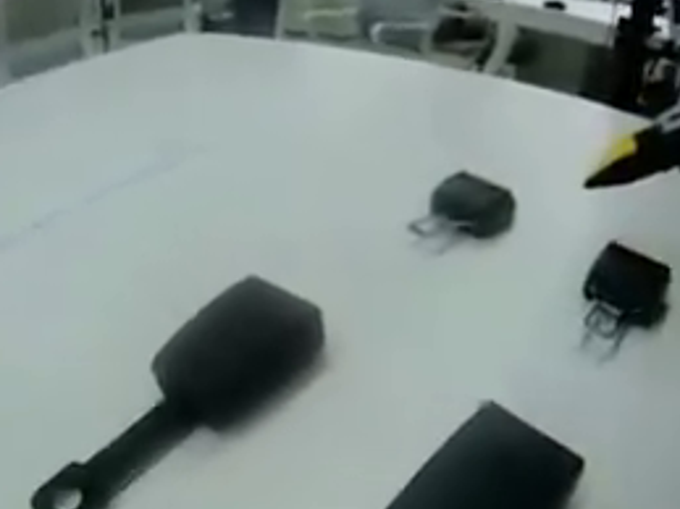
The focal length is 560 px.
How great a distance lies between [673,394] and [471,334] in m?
0.115

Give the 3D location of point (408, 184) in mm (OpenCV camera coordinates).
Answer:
(55, -56, 446)

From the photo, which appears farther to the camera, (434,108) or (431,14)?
(431,14)

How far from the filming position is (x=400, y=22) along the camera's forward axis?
2.808m

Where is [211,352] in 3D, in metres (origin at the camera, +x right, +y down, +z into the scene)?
(-0.057, 0.043, 0.239)

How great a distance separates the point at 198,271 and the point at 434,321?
0.482ft

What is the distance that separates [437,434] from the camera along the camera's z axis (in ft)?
0.756

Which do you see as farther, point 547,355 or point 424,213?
point 424,213

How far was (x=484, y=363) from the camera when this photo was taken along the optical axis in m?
0.269

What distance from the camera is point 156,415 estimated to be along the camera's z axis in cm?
22.8

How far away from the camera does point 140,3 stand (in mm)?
3141

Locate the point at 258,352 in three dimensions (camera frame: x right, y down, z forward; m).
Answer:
(-0.036, 0.043, 0.241)

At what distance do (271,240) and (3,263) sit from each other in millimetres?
196

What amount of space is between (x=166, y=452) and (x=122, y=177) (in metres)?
0.312

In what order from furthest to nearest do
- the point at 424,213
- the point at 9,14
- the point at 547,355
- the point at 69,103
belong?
the point at 9,14 → the point at 69,103 → the point at 424,213 → the point at 547,355

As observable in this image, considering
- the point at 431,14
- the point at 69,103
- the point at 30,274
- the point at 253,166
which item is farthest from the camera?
the point at 431,14

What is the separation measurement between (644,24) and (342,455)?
0.923 meters

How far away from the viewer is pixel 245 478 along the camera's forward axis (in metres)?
0.210

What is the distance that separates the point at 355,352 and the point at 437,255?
0.109m

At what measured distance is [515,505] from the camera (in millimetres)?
169

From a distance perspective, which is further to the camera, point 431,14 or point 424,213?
point 431,14

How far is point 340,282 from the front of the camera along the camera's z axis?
1.076 ft

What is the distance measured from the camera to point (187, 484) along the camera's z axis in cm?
20.6
